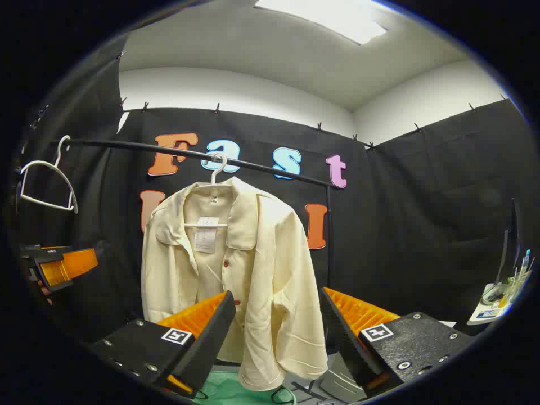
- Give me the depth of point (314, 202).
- 1.22m
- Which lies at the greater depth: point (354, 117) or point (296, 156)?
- point (354, 117)
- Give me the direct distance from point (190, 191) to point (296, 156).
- 0.96m
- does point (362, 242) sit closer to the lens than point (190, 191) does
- no
